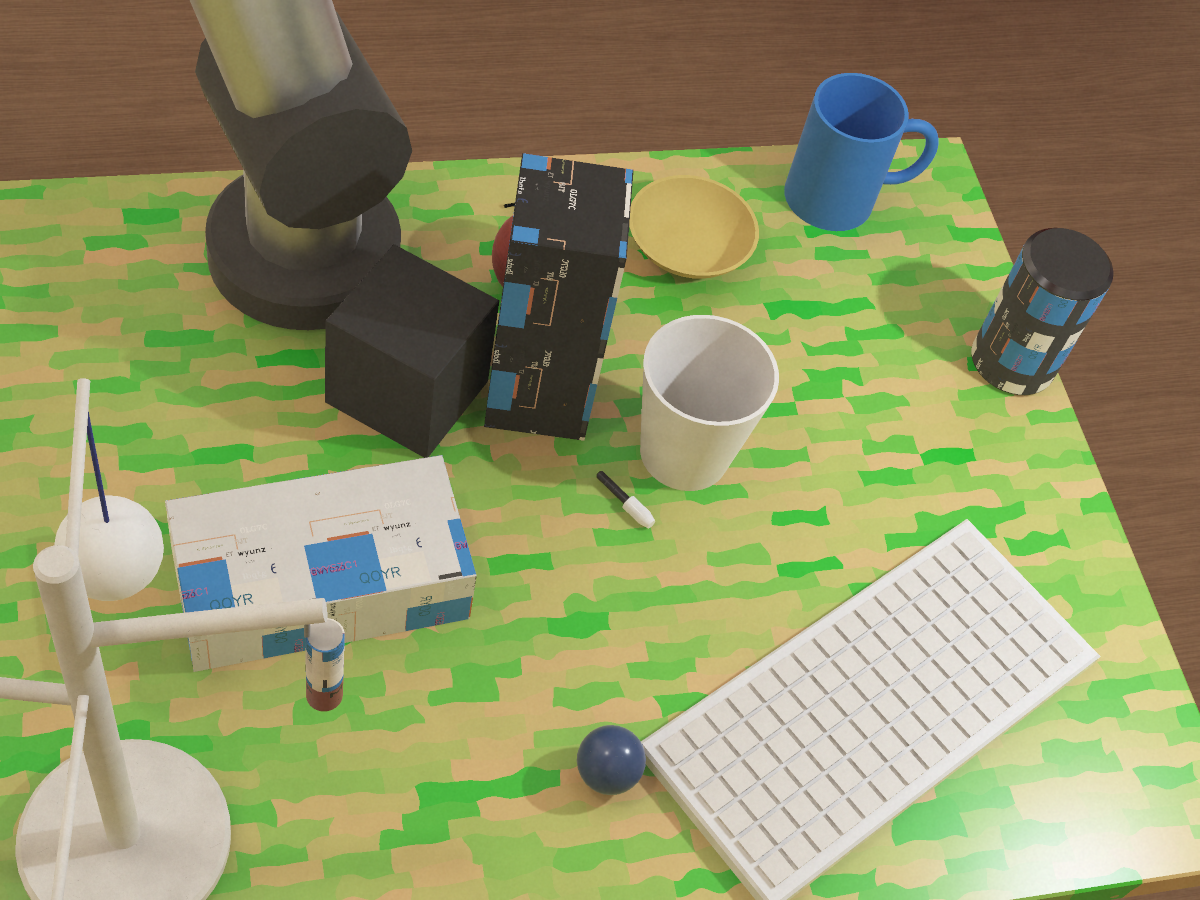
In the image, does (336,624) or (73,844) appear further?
(73,844)

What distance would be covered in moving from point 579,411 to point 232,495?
246mm

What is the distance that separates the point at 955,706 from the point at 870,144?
0.428m

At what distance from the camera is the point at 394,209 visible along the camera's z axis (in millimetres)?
1249

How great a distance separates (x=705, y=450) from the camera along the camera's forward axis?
1.126 metres

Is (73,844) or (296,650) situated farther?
(296,650)

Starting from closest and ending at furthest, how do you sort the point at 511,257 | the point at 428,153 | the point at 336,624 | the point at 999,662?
the point at 336,624
the point at 511,257
the point at 999,662
the point at 428,153

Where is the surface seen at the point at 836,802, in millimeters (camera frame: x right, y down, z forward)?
(147, 219, 1052)

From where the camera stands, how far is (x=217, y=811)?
3.261 feet

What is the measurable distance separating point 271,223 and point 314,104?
5.15 inches

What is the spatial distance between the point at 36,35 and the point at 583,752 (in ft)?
6.322

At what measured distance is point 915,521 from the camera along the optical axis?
3.924ft

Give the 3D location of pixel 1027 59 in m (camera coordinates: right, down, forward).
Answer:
(0.718, -0.656, 2.843)

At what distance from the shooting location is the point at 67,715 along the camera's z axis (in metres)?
1.029

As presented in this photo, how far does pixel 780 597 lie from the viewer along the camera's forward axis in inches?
45.10

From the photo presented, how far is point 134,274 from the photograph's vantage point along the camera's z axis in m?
1.222

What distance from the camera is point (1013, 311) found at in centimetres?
121.3
